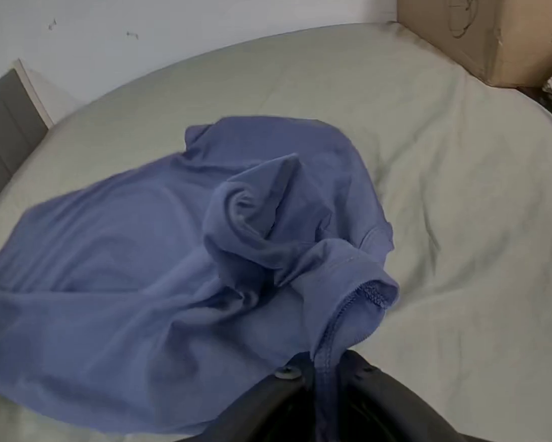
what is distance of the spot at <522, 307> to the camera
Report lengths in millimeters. 149 mm
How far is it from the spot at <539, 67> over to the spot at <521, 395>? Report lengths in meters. 0.546 m
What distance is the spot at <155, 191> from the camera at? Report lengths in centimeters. 33.6 cm
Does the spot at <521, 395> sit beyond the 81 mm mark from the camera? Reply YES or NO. YES
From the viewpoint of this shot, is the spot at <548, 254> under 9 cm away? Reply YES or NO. NO
